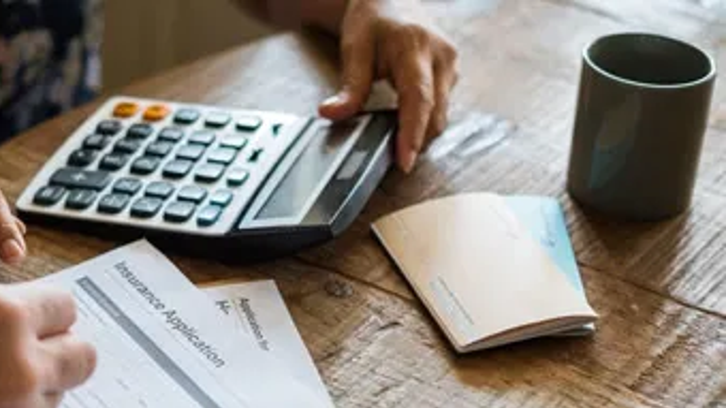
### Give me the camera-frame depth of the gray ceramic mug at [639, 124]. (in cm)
102.5 centimeters

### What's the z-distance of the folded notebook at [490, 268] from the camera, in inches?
39.6 inches

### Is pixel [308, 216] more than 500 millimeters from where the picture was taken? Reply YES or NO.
YES

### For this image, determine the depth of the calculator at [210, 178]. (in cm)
105.5 centimeters

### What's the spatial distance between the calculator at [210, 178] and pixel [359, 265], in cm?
9.1 centimeters

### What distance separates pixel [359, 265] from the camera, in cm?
102.9 centimeters

